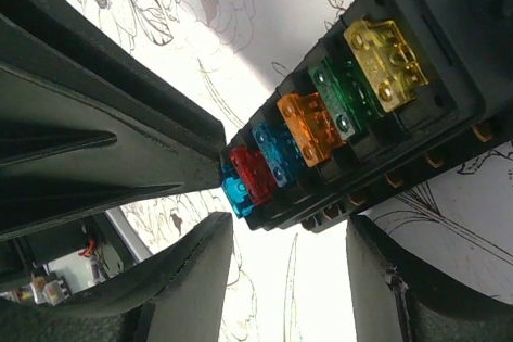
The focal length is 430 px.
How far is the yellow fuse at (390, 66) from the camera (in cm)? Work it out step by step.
True size: about 1.9 cm
Edges: (365, 20), (409, 100)
Size in the image = sqrt((409 - 365)^2 + (100 - 20)^2) = 91 px
Distance = focal length * true size / size in the image = 430 * 1.9 / 91 = 9.0 cm
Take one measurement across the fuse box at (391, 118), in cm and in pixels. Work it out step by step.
True size: about 4.7 cm
Edges: (342, 15), (422, 182)
Size in the image = sqrt((422 - 342)^2 + (182 - 15)^2) = 185 px
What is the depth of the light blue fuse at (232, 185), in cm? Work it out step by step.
True size: about 1.9 cm
Edges: (222, 165), (247, 215)
Size in the image = sqrt((247 - 222)^2 + (215 - 165)^2) = 56 px
Distance = focal length * true size / size in the image = 430 * 1.9 / 56 = 14.6 cm
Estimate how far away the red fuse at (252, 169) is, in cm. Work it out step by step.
True size: about 1.9 cm
Edges: (240, 146), (268, 199)
Size in the image = sqrt((268 - 240)^2 + (199 - 146)^2) = 60 px
Distance = focal length * true size / size in the image = 430 * 1.9 / 60 = 13.6 cm
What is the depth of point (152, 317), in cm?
6.6
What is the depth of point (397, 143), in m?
0.098
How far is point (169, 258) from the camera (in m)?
0.097
